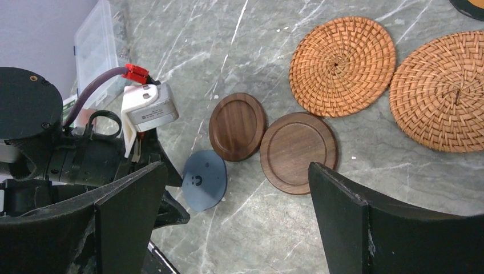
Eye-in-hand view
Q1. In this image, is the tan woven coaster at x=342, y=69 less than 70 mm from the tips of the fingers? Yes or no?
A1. no

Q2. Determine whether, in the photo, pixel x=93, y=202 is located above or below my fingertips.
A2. below

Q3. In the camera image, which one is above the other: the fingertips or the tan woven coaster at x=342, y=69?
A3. the tan woven coaster at x=342, y=69

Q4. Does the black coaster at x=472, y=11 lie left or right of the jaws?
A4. right

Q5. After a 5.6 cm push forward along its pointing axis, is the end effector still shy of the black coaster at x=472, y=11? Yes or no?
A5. yes

